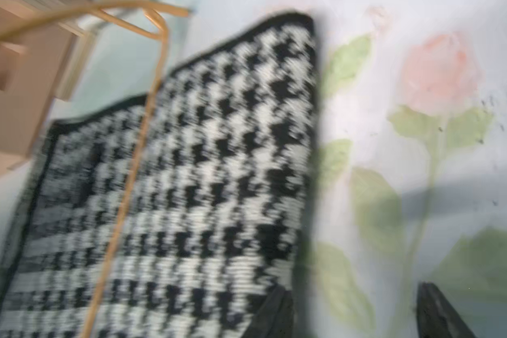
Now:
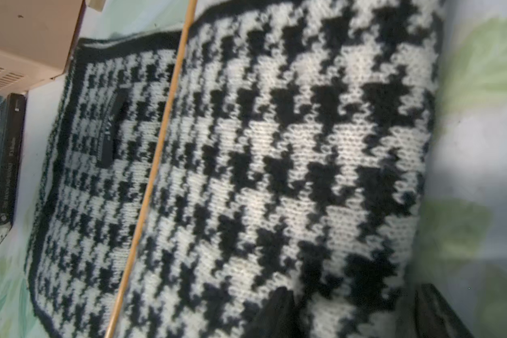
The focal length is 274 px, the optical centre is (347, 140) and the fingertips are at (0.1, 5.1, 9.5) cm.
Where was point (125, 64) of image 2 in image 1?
[99, 125]
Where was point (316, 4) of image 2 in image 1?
[240, 48]
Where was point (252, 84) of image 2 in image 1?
[204, 101]
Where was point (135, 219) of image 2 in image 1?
[109, 237]
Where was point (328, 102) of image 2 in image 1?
[254, 98]
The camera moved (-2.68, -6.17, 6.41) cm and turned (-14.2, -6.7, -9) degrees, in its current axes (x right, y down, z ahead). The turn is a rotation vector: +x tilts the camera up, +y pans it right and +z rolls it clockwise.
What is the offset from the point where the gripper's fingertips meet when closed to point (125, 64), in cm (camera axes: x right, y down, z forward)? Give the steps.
Match in image 1: (99, 125)
Lens distortion: small, but non-square pixels can throw off triangulation
Depth: about 22.0 cm
Right of the camera: about -17.9 cm
Down from the camera: about -5.7 cm
Offset = (right, down, depth) - fingertips = (-17.9, -5.7, 22.0) - (0.1, 5.1, 9.5) = (-18.0, -10.8, 12.5) cm
Would the fingertips close on that exact spot? no
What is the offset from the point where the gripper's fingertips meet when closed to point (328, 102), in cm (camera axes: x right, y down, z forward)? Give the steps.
Match in image 1: (254, 98)
Lens distortion: small
Without the rotation = (254, 98) rotated by (14.2, 6.7, 9) degrees = (296, 14)
Disparity in y = 14 - 102 = -88 px
Pixels from centre = 14 - 140 = -126 px
Depth = (focal length * move down - pixels from centre * move ahead) / disparity = (274 * (-6.17) - (-126) * 6.41) / (-88) = (-1690.58 - (-807.66)) / (-88) = -882.92 / (-88) = 10.0 cm
Right of the camera = (x - centre x) * depth / focal length = (328 - 347) * 10.0 / 274 = -0.7 cm
Down from the camera = (y - centre y) * depth / focal length = (102 - 140) * 10.0 / 274 = -1.4 cm
Offset = (right, down, depth) - fingertips = (-0.7, -1.4, 10.0) - (0.1, 5.1, 9.5) = (-0.8, -6.5, 0.5) cm
Would the fingertips close on that exact spot? no
